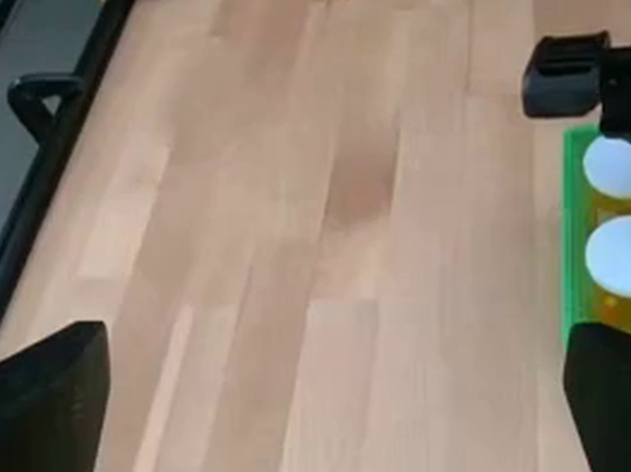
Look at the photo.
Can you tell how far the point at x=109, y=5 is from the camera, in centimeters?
77.1 cm
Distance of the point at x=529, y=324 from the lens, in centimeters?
47.0 cm
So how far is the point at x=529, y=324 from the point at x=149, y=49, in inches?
17.7 in
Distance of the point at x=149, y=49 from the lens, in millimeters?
730 mm
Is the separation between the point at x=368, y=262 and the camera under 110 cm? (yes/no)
yes
